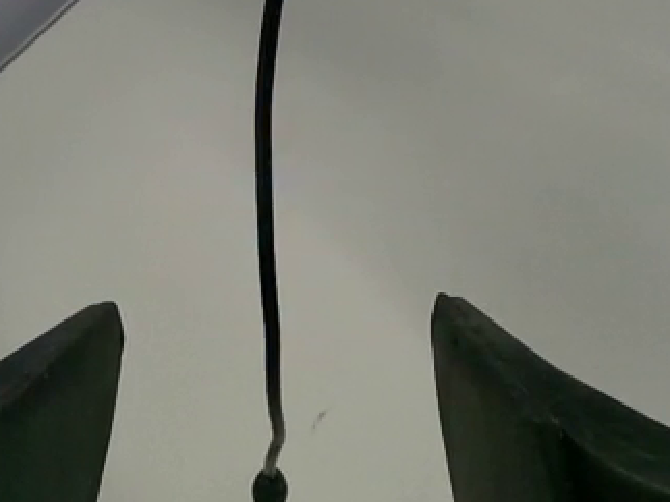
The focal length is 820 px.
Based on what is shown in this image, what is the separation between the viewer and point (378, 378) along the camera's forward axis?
415 millimetres

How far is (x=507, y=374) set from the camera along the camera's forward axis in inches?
4.15

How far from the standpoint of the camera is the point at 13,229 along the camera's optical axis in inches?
22.15

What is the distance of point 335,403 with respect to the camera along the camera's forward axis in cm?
41.7

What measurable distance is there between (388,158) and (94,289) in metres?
0.20

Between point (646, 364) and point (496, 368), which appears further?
point (646, 364)

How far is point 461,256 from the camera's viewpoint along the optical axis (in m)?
0.43

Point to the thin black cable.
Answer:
[264, 164]

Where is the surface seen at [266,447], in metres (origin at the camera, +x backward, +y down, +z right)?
(-0.418, 0.099, -0.035)

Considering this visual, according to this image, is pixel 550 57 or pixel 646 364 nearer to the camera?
pixel 646 364

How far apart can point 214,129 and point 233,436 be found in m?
0.21

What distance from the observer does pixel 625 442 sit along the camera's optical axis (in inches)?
3.29

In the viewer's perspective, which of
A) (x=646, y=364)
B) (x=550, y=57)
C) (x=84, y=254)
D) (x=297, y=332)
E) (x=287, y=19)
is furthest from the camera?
(x=287, y=19)

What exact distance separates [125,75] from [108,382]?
1.650ft

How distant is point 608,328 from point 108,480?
10.56 inches

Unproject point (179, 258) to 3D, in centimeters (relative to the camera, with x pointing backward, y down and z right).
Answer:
(-49.7, 0.4, -9.5)

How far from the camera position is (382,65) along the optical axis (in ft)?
1.69

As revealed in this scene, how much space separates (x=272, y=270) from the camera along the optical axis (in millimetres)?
469
